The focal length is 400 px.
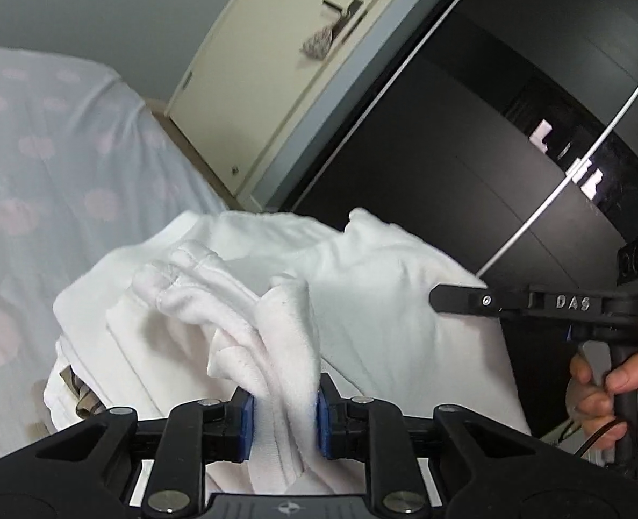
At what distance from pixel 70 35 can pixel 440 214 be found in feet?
5.635

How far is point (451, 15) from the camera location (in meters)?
1.278

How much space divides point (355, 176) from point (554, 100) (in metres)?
0.830

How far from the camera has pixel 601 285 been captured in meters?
1.097

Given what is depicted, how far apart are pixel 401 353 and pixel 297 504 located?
0.171m

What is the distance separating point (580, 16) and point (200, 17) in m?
1.703

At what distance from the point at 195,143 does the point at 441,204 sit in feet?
4.103

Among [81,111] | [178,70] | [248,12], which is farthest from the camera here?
[178,70]

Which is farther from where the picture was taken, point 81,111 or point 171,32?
point 171,32

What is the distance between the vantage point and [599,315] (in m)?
0.205

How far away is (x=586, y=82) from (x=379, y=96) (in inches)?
31.71

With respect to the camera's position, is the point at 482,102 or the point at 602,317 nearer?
the point at 602,317

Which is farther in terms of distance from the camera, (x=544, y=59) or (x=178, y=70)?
(x=178, y=70)

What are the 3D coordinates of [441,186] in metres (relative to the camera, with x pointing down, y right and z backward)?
(-0.267, 0.443, -1.387)

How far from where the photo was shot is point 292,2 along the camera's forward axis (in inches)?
59.88

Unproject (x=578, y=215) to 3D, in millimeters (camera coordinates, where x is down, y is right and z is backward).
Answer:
(-158, 868, -1126)

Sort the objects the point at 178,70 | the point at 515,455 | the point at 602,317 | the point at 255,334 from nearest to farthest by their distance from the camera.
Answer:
the point at 515,455, the point at 255,334, the point at 602,317, the point at 178,70

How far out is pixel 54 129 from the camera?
55.3 cm

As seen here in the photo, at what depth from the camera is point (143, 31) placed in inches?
60.78

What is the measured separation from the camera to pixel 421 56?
1367 mm

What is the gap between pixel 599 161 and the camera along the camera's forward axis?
1065 millimetres

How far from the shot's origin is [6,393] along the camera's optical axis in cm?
24.8

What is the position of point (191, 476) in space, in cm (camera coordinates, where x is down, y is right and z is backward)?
(4.0, -2.3, -6.4)
